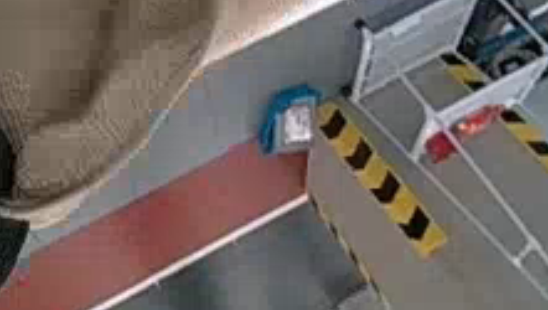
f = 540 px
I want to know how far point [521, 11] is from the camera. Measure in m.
2.86 metres
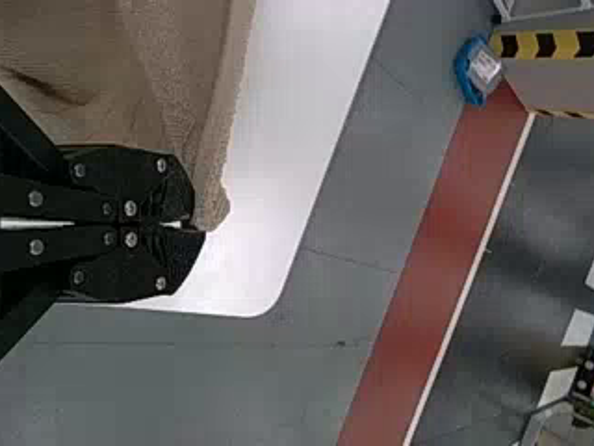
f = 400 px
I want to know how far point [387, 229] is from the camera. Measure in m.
2.00 metres
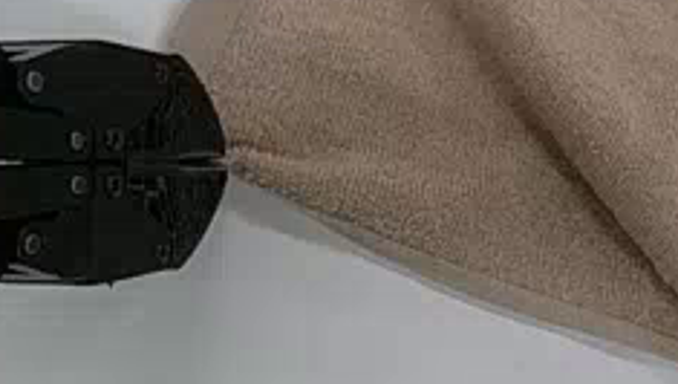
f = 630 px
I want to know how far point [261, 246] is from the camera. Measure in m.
0.21 metres
